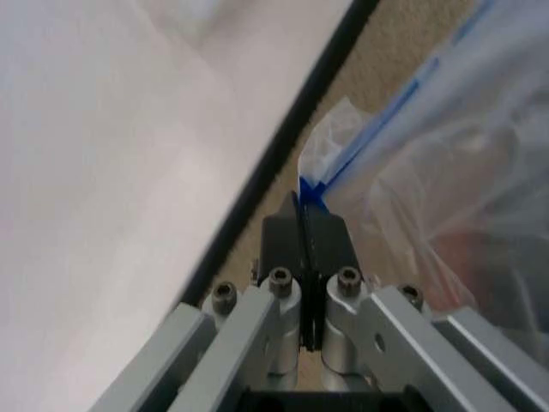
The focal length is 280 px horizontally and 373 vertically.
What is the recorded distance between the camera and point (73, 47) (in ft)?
0.642

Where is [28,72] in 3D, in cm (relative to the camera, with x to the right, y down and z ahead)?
(-16.2, -6.8, 18.5)

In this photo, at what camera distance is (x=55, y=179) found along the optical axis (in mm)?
226

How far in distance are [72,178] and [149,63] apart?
0.098m

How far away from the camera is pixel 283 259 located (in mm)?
104

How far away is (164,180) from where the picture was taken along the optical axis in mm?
302

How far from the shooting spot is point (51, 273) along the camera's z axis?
0.848ft

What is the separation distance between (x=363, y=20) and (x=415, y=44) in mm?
81

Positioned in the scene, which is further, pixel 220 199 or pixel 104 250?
pixel 220 199

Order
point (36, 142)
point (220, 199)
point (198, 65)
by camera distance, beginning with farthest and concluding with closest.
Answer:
1. point (220, 199)
2. point (198, 65)
3. point (36, 142)

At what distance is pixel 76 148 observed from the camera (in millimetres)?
226

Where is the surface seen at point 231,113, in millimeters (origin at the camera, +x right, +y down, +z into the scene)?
(-48, -83, 326)

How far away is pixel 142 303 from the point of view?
367 millimetres

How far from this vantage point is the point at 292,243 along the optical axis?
110 mm

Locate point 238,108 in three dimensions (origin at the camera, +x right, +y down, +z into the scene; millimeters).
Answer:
(-39, -89, 331)

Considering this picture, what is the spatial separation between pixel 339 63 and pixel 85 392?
1.633 feet

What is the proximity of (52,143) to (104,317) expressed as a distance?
7.10 inches

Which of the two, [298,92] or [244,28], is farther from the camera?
[298,92]

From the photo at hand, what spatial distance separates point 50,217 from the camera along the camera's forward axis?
23.6cm

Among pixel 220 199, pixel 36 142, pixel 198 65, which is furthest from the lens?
pixel 220 199

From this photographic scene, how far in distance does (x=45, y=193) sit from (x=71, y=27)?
0.334ft

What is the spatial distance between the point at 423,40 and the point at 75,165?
0.441 meters
